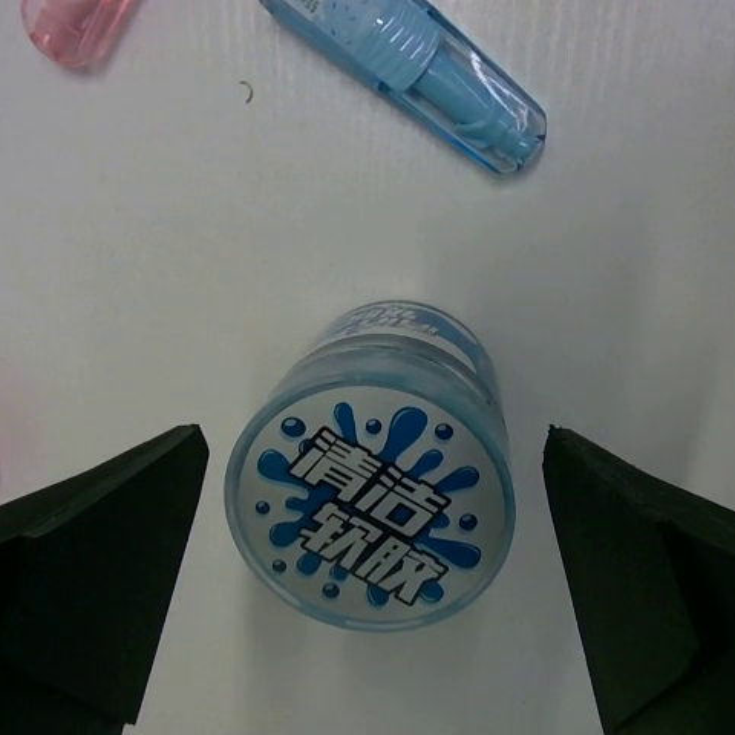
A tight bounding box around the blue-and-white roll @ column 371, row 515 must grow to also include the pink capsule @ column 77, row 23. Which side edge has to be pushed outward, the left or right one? left
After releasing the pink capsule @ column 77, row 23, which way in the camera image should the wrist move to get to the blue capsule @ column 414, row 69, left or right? right
